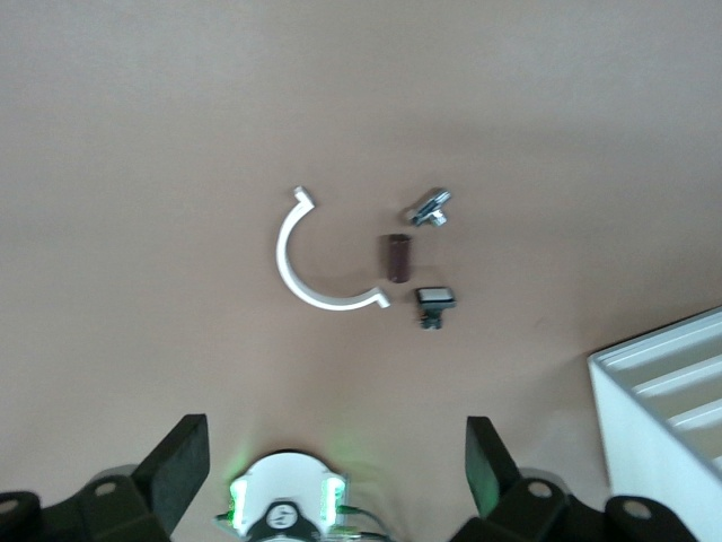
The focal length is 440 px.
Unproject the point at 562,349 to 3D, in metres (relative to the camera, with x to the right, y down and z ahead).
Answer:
(0.316, 0.118, 0.696)

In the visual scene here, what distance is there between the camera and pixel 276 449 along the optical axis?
2.383ft

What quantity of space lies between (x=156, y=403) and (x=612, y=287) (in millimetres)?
716

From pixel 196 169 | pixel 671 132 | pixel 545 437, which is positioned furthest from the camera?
pixel 545 437

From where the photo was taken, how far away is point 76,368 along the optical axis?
629 mm

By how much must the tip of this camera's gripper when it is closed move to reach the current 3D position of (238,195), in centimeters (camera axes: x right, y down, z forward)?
(-14.8, -16.3, 38.4)

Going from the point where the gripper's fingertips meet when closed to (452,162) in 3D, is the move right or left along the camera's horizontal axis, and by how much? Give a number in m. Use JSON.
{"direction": "right", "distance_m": 0.123}

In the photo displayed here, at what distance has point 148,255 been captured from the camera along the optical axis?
22.43 inches

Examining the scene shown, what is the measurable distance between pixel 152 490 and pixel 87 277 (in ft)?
1.83

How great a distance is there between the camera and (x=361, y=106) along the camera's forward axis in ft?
1.70

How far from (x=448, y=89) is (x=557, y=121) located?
0.15 meters

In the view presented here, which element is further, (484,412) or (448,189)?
(484,412)

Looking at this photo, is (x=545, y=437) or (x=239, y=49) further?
(x=545, y=437)

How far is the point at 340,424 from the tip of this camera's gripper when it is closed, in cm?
58.2

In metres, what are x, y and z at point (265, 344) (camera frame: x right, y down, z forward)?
(-0.145, 0.101, 0.641)

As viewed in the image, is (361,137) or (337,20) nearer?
(337,20)

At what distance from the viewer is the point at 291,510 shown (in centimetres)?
65.5

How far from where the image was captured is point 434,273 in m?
0.62

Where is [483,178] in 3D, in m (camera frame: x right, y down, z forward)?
(0.155, -0.126, 0.569)

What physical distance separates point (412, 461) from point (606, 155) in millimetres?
572

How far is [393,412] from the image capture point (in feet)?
2.35

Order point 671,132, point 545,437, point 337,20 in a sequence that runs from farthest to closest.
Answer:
point 545,437
point 671,132
point 337,20

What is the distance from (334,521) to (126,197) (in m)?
0.60

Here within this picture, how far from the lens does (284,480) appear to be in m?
0.69

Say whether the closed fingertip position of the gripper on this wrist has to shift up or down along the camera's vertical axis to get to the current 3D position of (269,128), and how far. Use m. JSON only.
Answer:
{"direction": "up", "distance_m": 0.238}

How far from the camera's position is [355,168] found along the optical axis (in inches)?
21.61

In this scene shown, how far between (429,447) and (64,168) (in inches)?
26.68
